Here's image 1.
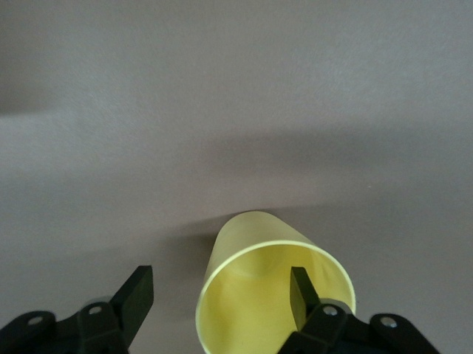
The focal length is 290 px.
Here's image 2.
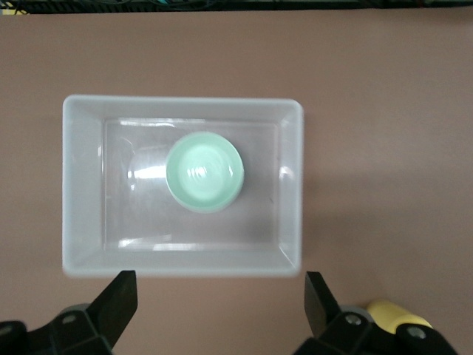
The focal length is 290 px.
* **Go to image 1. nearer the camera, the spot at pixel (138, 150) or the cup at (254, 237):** the cup at (254, 237)
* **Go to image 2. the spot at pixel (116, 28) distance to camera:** 47.5 cm
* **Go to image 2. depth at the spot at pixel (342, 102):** 49.6 cm
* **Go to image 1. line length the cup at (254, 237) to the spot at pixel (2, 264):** 18.9 cm
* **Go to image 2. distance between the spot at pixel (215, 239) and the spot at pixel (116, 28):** 39.1 cm
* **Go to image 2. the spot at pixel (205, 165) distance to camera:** 48.3 cm
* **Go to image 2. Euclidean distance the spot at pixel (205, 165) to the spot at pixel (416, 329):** 41.2 cm
